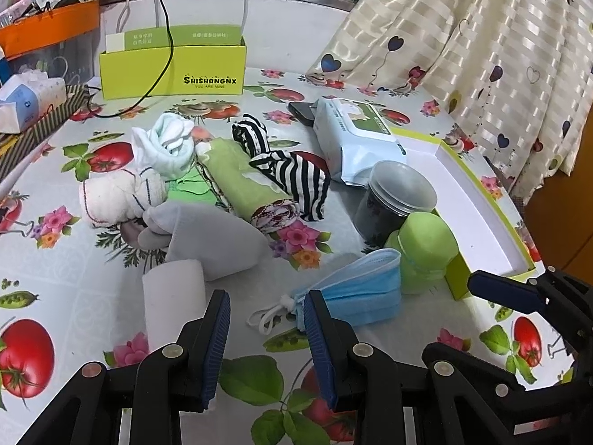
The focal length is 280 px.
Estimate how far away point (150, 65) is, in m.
0.388
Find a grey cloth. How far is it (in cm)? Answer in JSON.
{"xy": [213, 237], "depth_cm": 18.6}
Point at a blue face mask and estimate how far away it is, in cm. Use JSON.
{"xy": [356, 291], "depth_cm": 18.1}
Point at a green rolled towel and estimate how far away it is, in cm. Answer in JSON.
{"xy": [244, 179], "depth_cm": 23.3}
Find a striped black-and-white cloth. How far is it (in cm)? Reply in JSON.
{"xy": [293, 170], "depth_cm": 23.3}
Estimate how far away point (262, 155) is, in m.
0.250
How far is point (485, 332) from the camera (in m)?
0.192
